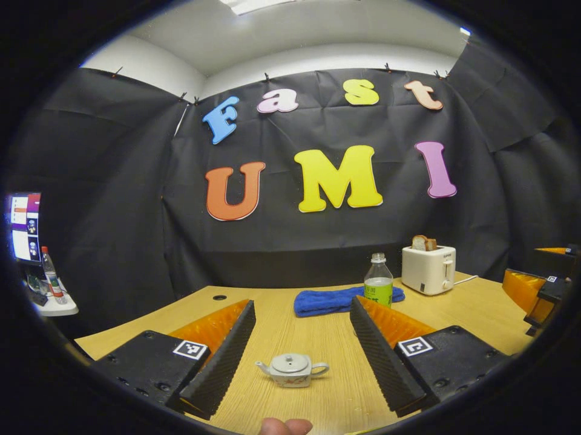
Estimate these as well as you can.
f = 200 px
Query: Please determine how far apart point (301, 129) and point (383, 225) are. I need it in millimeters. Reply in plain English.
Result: Best guess: 615 mm.
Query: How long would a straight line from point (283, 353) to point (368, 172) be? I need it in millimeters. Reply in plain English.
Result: It comes to 766 mm.
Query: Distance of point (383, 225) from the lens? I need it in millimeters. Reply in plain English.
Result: Estimated at 696 mm.
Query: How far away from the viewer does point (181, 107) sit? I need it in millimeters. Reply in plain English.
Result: Estimated at 977 mm.
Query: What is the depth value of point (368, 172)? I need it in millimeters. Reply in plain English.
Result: Looks like 738 mm.
